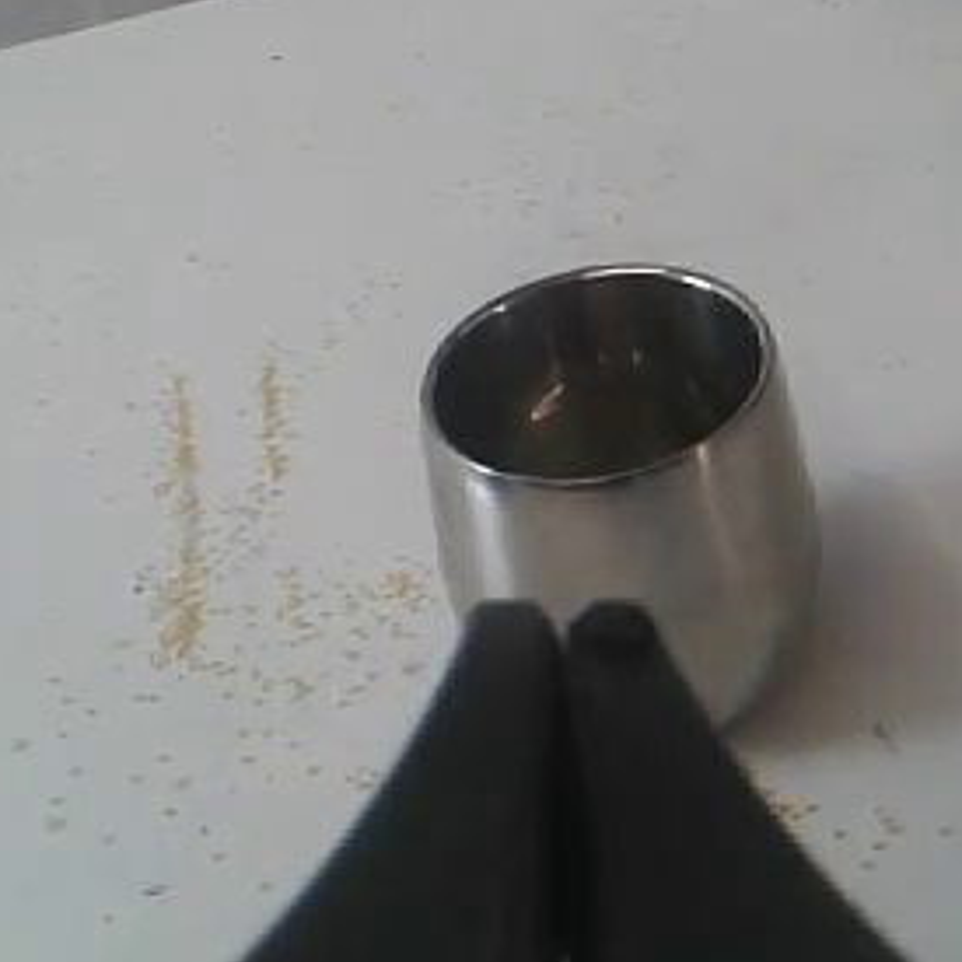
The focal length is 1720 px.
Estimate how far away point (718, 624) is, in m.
0.317
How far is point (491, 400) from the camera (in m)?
0.335
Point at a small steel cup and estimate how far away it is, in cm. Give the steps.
Position in the image: (561, 379)
Edges: (435, 527), (806, 474)
Size in pixels = √((806 − 435)² + (527 − 474)²) = 375 px
Real size ≈ 7.1 cm
Distance from the camera = focal length × real size / size in pixels = 1720 × 7.1 / 375 = 32.6 cm
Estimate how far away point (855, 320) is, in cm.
43.6
